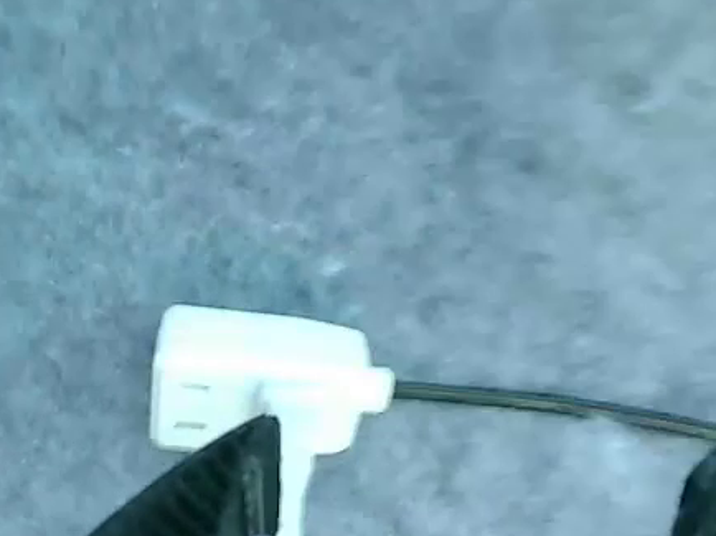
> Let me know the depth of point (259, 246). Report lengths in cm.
Approximately 18 cm
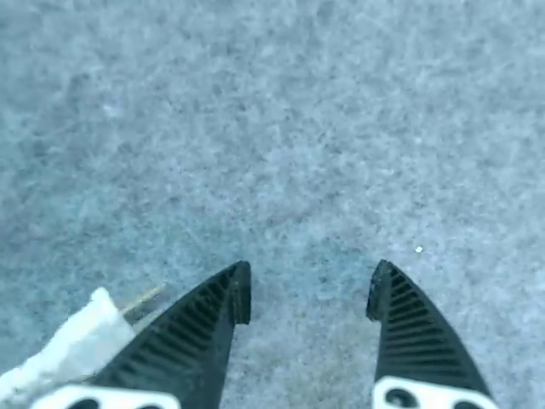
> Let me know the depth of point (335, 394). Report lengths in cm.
Approximately 13 cm
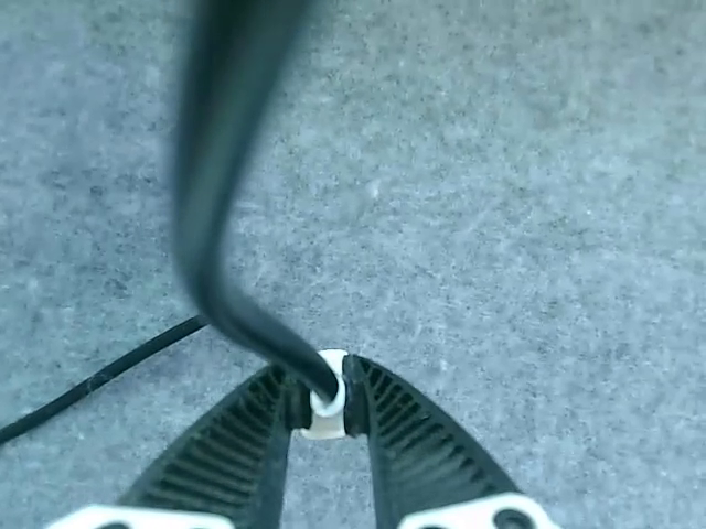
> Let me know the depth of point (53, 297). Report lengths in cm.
Approximately 19 cm
